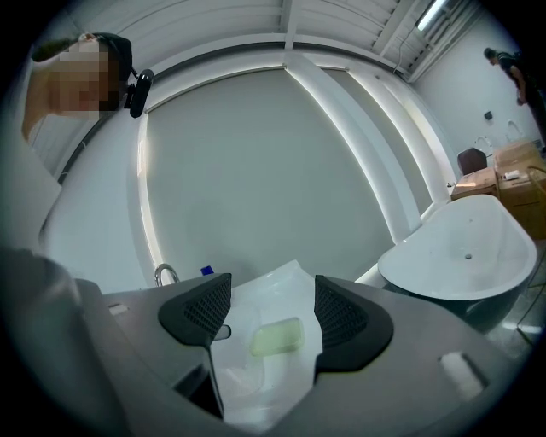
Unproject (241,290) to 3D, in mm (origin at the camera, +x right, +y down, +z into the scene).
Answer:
(-144, 330, 511)

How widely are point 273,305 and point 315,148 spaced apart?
3.026ft

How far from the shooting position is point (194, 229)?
2.209 feet

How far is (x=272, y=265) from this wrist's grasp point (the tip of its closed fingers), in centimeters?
61.4

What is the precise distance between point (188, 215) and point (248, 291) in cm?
54.2

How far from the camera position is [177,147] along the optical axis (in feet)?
2.40

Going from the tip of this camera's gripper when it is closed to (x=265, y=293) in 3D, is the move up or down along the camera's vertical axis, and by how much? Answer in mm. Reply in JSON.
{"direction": "down", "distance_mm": 259}

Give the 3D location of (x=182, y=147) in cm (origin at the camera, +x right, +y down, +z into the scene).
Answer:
(-64.0, -48.3, 73.5)

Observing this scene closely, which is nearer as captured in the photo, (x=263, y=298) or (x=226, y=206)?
(x=263, y=298)

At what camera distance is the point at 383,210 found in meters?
0.77

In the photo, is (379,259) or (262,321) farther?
(379,259)

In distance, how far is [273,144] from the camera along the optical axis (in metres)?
0.78

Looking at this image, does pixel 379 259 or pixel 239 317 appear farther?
pixel 379 259

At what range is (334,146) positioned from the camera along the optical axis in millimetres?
825

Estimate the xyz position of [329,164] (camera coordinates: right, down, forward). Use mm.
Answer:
(379, -348, 798)

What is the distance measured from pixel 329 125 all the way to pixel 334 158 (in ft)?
1.03

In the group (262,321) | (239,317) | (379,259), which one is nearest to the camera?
(262,321)

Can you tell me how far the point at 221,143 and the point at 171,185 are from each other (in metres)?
0.42

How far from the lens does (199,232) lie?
673 millimetres

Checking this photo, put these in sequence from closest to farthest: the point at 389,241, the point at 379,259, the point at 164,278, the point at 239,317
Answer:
the point at 239,317
the point at 379,259
the point at 164,278
the point at 389,241

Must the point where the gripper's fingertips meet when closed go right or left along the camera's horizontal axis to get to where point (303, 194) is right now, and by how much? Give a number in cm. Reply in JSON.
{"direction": "right", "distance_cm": 18.3}

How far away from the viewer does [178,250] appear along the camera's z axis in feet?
2.12

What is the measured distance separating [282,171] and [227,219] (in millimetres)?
433

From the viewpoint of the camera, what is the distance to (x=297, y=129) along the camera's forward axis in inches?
32.23

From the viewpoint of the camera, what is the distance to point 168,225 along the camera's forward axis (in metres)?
0.66

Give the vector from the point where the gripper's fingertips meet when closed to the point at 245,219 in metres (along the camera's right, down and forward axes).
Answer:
(-0.151, -0.030, 0.598)

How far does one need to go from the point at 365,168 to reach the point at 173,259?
1.41 m
